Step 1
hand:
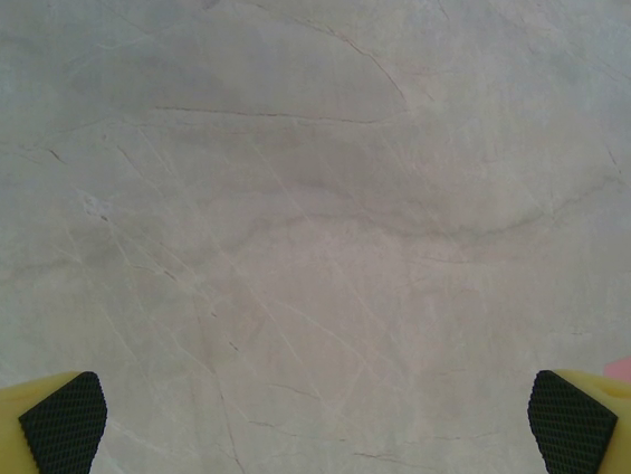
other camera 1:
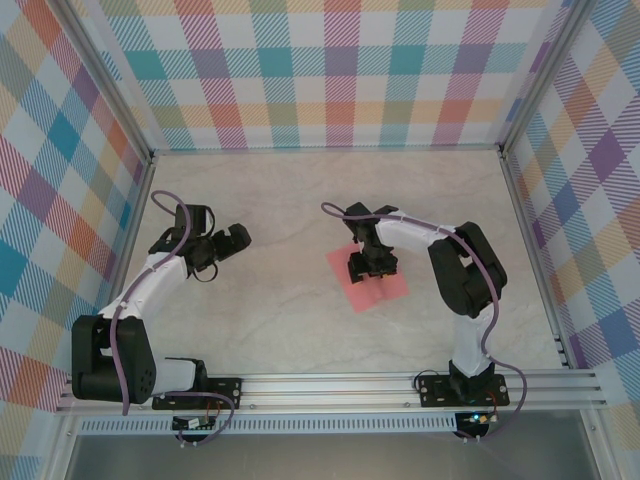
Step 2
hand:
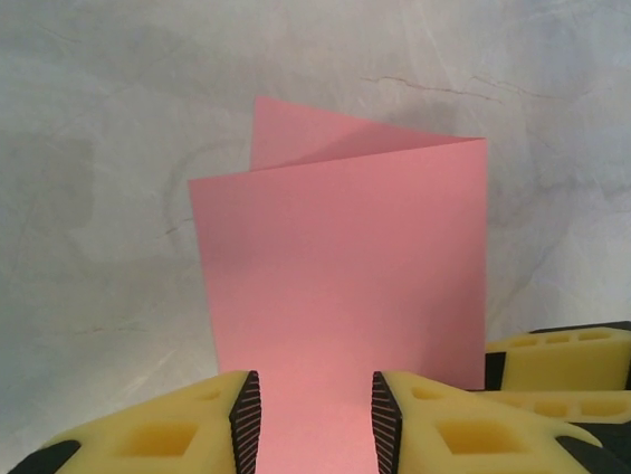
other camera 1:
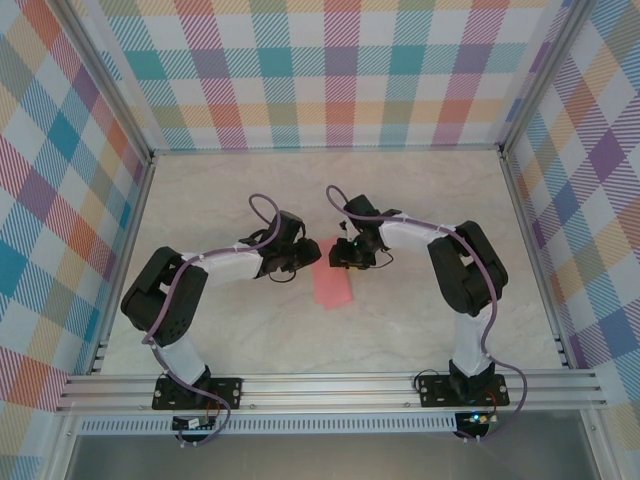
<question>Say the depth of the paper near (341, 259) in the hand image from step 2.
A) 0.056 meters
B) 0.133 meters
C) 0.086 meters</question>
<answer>B</answer>
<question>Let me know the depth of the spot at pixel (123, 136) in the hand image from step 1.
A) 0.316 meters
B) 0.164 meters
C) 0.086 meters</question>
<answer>B</answer>
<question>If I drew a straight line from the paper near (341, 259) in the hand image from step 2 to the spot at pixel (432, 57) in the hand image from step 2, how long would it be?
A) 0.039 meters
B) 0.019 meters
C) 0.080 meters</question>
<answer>C</answer>
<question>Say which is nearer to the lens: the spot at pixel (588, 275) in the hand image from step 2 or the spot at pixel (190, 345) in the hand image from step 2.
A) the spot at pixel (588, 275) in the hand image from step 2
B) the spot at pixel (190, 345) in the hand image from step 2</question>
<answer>B</answer>
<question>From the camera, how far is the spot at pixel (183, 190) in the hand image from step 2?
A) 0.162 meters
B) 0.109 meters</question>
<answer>B</answer>
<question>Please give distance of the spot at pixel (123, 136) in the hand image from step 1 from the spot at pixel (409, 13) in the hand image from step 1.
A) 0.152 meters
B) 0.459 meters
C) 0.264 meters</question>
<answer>A</answer>
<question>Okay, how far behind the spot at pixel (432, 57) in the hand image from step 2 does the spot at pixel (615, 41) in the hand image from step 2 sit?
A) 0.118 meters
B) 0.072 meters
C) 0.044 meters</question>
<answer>B</answer>
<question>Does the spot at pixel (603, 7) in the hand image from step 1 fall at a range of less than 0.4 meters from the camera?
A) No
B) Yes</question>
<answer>B</answer>
